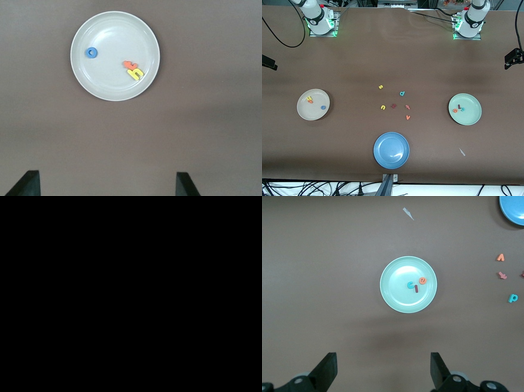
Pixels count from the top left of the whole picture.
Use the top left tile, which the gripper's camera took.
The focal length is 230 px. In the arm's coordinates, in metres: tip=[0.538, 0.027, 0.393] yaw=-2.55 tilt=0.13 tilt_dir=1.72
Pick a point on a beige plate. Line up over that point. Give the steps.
Beige plate: at (112, 83)
Spot straight below the gripper: (128, 80)
Error right in the image ≈ -0.038 m
Error up in the image ≈ -0.010 m
Image right, in the arm's axes = (cos(yaw), sin(yaw)) = (cos(-2.55), sin(-2.55)) = (-0.830, -0.558)
Image up, in the arm's axes = (-sin(yaw), cos(yaw)) = (0.558, -0.830)
Move = error right * image right + error up * image up = -0.038 * (-0.830, -0.558) + (-0.010) * (0.558, -0.830) = (0.026, 0.030) m
Goal = tip + move = (0.538, 0.027) + (0.026, 0.030) = (0.564, 0.057) m
Length of the move = sqrt(0.026^2 + 0.030^2) = 0.040 m
Lined up before moving (within 0.02 m)? 0.040 >= 0.02, so no
